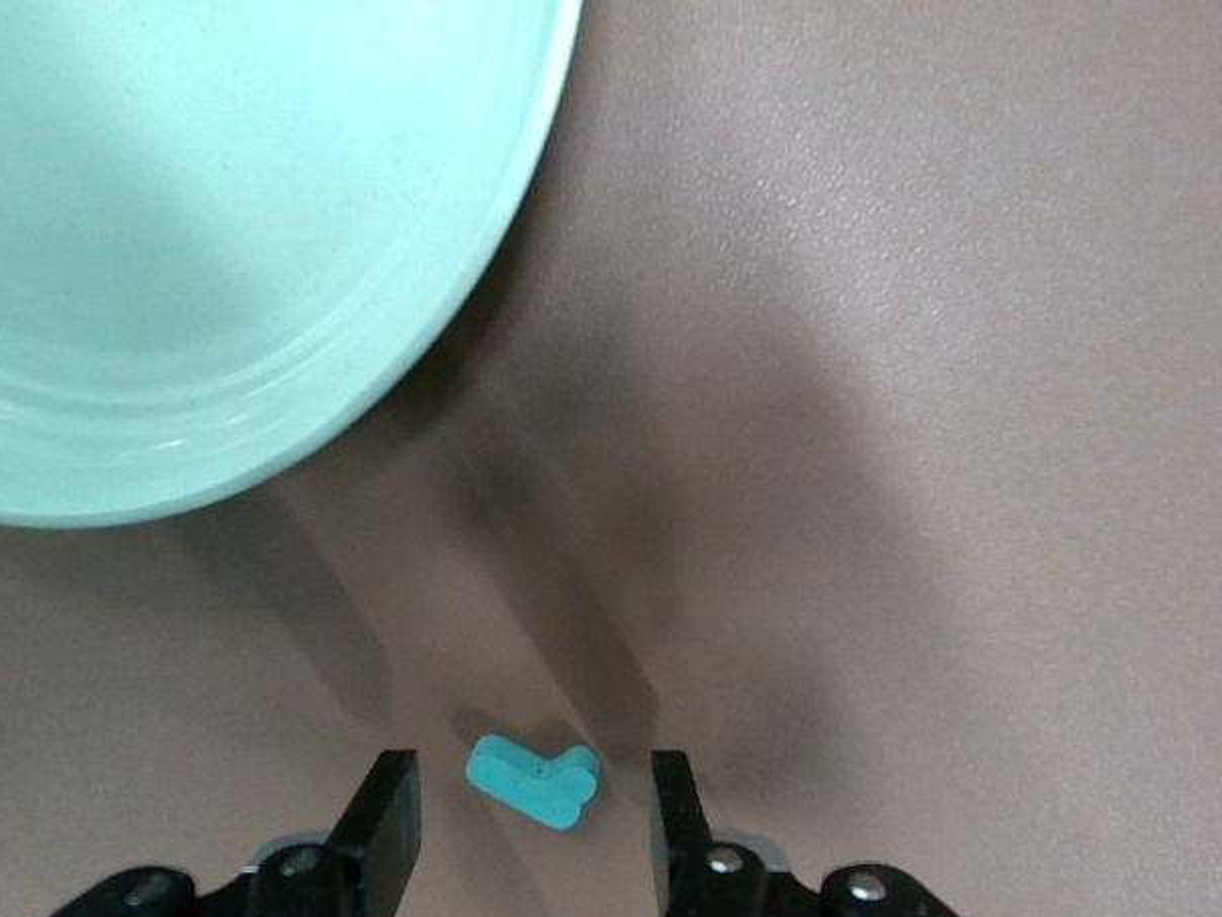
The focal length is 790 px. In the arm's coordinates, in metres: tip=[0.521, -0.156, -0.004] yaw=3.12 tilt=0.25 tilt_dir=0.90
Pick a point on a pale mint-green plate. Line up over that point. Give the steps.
Pale mint-green plate: pixel (213, 213)
Spot straight below the gripper: (531, 791)
Offset right in the image ≈ -0.058 m
Offset up in the image ≈ 0.116 m
Image right, in the arm's axes = (cos(yaw), sin(yaw)) = (cos(3.12), sin(3.12)) = (-1.000, 0.022)
Image up, in the arm's axes = (-sin(yaw), cos(yaw)) = (-0.022, -1.000)
Move = offset right × image right + offset up × image up = -0.058 × (-1.000, 0.022) + 0.116 × (-0.022, -1.000) = (0.055, -0.117) m
Goal = tip + move = (0.521, -0.156) + (0.055, -0.117) = (0.576, -0.273) m
Length of the move = √(0.055² + (-0.117)²) = 0.129 m
Lined up to begin with (within 0.02 m)? 0.129 ≥ 0.02, so no
